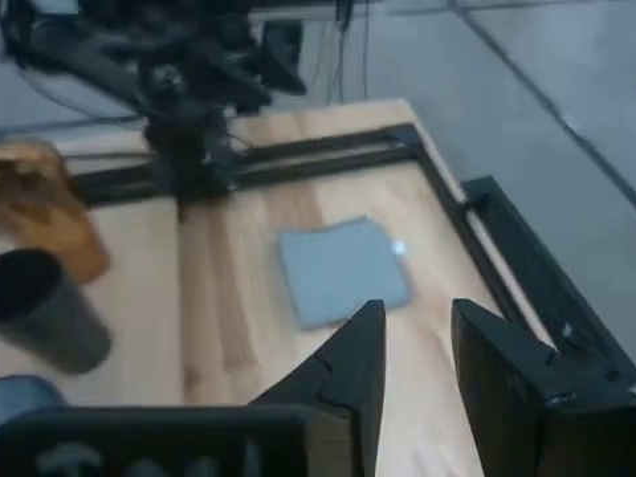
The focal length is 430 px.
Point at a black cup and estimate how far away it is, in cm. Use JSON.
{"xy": [23, 300], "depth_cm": 37.2}
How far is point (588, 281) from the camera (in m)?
1.705
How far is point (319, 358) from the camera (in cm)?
7.3
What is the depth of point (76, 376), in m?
0.443
